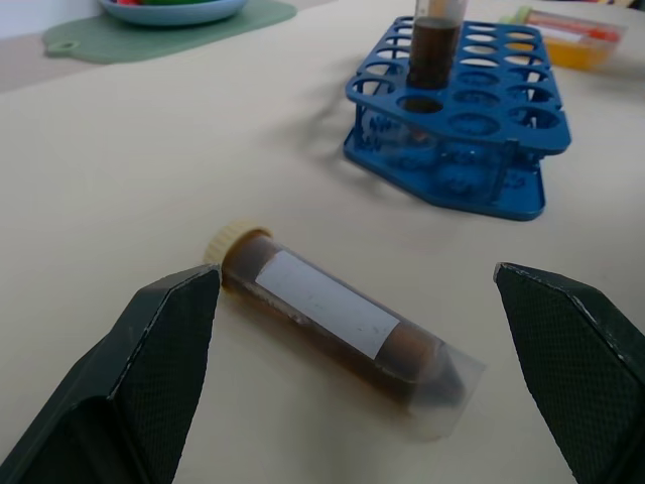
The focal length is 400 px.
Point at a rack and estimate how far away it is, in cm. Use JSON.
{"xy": [460, 111], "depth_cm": 23.1}
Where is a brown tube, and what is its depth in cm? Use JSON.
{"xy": [339, 323], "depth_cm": 14.5}
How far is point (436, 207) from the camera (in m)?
0.241
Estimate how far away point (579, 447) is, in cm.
6.9
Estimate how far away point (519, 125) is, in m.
0.218
